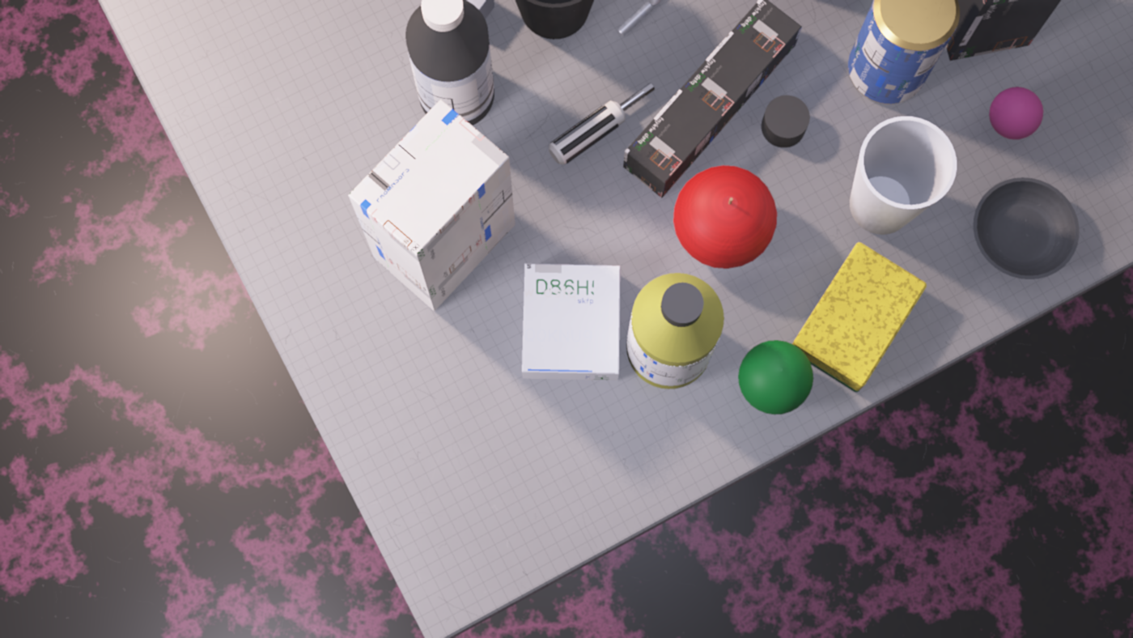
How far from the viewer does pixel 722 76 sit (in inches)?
52.09

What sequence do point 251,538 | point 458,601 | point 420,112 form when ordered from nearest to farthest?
point 458,601 < point 420,112 < point 251,538

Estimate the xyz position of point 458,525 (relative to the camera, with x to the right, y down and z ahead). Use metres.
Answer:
(-0.084, 0.161, 1.280)

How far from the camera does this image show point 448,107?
3.869 feet

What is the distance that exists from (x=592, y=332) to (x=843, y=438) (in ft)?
2.963

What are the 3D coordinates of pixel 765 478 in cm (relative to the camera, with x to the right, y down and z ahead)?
(25.5, 20.5, 210.0)

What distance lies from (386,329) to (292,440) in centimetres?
83.3

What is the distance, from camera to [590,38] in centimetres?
137.4

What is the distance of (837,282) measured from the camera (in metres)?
1.295

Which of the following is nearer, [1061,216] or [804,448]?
[1061,216]

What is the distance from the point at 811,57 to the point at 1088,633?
1024mm

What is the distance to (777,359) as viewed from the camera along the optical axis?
1.254 metres

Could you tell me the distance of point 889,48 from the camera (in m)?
1.260

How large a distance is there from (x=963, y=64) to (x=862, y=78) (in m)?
0.098

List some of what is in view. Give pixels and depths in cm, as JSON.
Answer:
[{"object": "screwdriver", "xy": [593, 128], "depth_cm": 133.3}, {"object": "box", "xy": [711, 97], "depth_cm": 131.9}]

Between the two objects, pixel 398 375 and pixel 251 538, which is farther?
pixel 251 538

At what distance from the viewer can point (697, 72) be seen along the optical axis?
1324 mm

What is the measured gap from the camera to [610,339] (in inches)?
50.62
